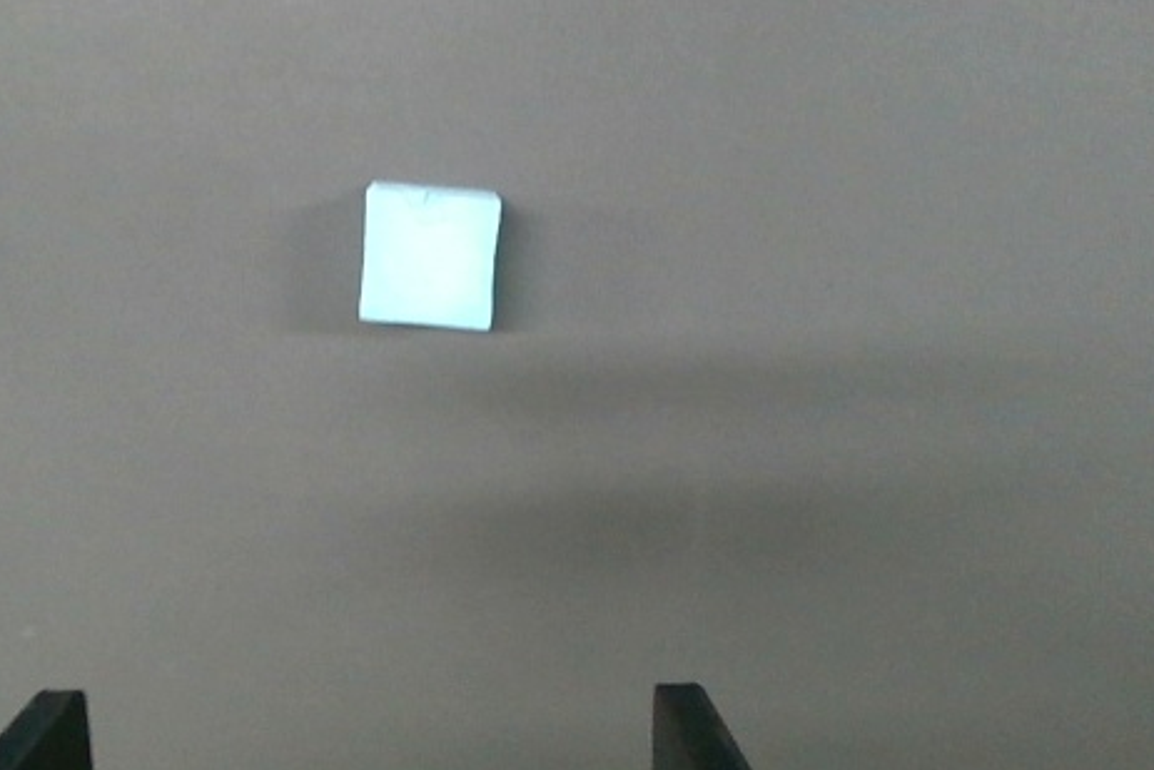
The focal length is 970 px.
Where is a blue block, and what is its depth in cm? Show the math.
Location: (424, 235)
Opposite edges: (424, 324), (434, 187)
Span in the image = √((434 - 424)² + (324 - 187)²) = 137 px
True span ≈ 6.2 cm
Depth = focal length · true span / span in the image = 970 · 6.2 / 137 = 43.9 cm
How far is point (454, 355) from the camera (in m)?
0.507
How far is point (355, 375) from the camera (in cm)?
51.0
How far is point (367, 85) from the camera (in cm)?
47.3
